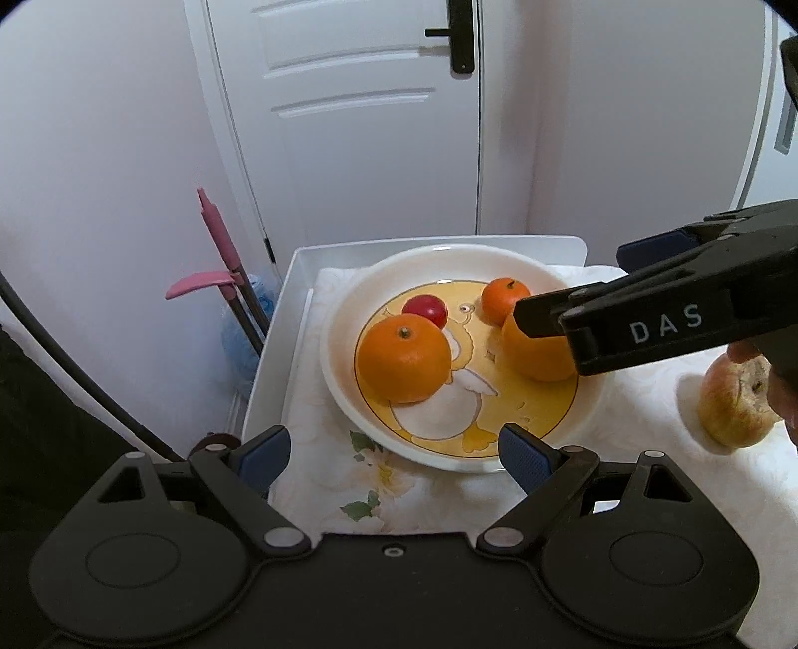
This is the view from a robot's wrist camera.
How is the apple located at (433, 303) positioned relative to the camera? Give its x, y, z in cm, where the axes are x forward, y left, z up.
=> 26.3, -2.8, 3.0
